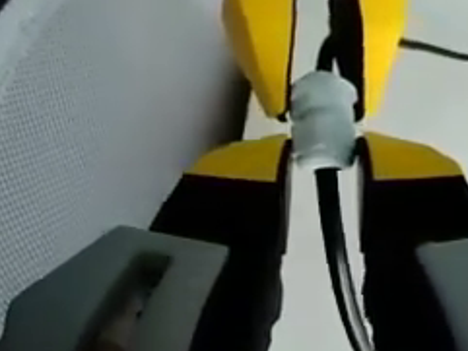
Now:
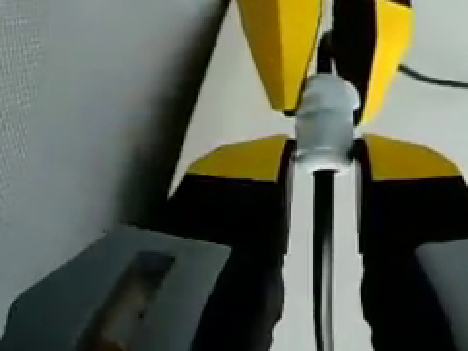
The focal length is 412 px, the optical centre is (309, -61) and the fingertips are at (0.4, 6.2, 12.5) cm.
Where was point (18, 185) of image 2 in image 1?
[73, 215]
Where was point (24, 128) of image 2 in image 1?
[73, 160]
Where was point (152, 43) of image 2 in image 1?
[195, 63]
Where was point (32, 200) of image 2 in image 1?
[88, 229]
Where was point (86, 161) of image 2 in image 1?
[142, 185]
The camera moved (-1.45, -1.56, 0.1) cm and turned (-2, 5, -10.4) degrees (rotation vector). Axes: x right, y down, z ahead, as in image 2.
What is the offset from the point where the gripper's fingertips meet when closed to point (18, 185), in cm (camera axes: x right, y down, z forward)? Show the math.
Same point in image 1: (73, 215)
Lens distortion: too large to triangulate
Depth by eye ~ 17.9 cm
Right of the camera ~ -18.8 cm
Down from the camera ~ 15.9 cm
Offset = (right, down, depth) - fingertips = (-18.8, 15.9, 17.9) - (0.4, 6.2, 12.5) = (-19.2, 9.7, 5.4) cm
Would the fingertips close on that exact spot? no
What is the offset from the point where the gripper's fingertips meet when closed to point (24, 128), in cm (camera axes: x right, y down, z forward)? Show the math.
Same point in image 1: (73, 160)
Lens distortion: too large to triangulate
Depth by eye ~ 20.3 cm
Right of the camera ~ -19.0 cm
Down from the camera ~ 12.6 cm
Offset = (right, down, depth) - fingertips = (-19.0, 12.6, 20.3) - (0.4, 6.2, 12.5) = (-19.4, 6.4, 7.8) cm
Would the fingertips close on that exact spot? no
